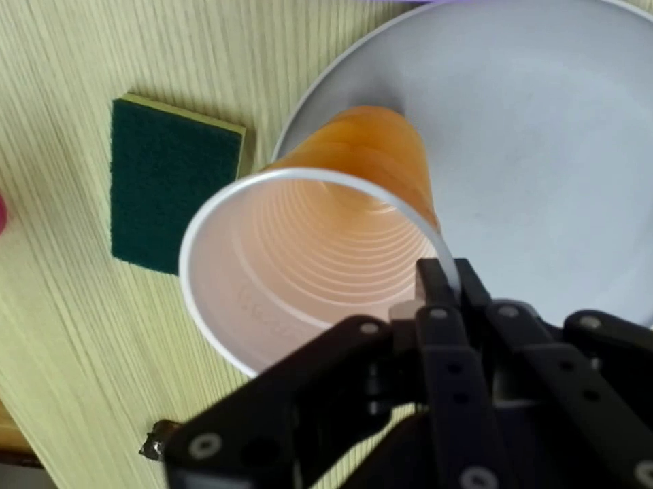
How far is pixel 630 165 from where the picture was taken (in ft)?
0.875

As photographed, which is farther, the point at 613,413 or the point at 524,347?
the point at 524,347

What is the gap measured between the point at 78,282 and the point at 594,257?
1.168ft

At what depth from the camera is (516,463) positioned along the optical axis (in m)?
0.081

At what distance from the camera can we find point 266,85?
274mm

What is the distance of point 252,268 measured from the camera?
0.191 m

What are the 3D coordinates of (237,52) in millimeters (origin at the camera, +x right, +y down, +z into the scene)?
(-47, -102, 267)

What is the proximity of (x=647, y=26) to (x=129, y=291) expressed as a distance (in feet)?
1.174

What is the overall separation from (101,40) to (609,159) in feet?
0.929

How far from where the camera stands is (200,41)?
267mm

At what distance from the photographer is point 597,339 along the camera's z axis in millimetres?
111

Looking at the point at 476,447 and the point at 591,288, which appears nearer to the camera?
the point at 476,447

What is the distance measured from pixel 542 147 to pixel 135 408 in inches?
15.60

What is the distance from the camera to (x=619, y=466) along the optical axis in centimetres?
6.9

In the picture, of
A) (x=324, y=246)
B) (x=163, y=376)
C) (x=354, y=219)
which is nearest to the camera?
(x=324, y=246)

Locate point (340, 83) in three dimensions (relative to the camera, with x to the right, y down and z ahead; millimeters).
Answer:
(8, -85, 265)

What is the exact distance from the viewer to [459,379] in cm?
9.4

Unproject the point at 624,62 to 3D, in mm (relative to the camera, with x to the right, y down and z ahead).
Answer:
(146, -89, 237)

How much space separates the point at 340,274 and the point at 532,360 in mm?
123

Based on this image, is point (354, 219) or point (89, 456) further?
point (89, 456)

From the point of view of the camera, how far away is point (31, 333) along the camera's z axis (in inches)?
16.21

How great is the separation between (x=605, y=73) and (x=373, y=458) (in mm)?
238

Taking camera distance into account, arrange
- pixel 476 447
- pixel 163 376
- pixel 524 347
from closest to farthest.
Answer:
pixel 476 447, pixel 524 347, pixel 163 376
